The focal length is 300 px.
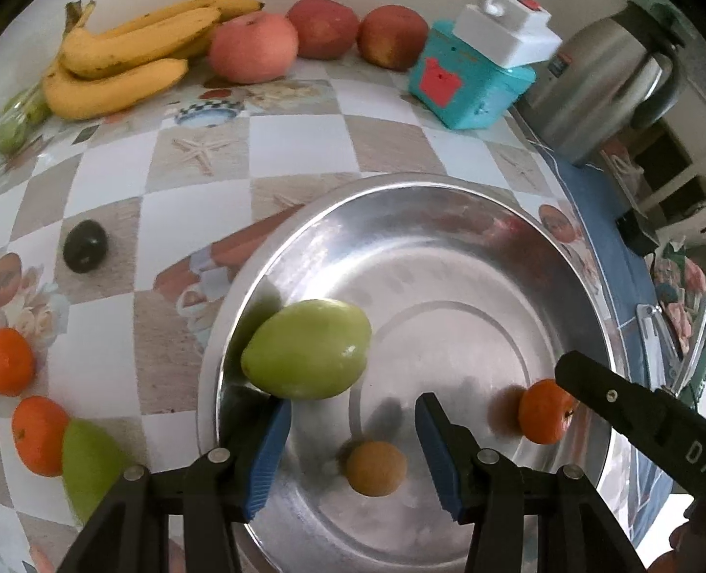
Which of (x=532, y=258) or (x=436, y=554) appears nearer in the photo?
(x=436, y=554)

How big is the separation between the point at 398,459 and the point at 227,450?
69mm

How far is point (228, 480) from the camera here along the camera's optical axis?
6.4 cm

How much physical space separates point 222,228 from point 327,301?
0.265ft

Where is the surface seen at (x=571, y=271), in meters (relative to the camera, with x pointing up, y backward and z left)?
(0.014, -0.158, -0.141)

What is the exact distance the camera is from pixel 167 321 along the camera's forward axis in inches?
4.85

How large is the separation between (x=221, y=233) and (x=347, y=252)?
6.6cm

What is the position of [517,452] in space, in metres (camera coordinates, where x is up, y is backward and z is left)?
(-0.095, -0.137, -0.098)

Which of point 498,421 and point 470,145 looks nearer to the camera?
point 498,421

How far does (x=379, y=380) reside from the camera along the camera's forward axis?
0.446 feet

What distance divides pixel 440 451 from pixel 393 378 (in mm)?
58

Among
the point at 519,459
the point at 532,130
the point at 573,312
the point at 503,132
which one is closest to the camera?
the point at 519,459

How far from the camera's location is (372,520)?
10.9 centimetres

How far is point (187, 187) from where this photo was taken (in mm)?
150

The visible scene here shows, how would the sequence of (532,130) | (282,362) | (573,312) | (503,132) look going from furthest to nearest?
(532,130) > (503,132) > (573,312) > (282,362)

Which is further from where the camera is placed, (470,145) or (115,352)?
(470,145)

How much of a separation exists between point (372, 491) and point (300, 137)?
20.4 cm

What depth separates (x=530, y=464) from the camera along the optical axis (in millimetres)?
136

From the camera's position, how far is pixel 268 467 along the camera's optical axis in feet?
0.26

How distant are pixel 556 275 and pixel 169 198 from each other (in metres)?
0.24

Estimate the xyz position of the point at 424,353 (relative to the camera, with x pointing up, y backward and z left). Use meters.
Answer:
(-0.033, -0.147, -0.037)

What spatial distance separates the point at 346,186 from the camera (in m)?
0.13

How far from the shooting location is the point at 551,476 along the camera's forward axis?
6.1cm
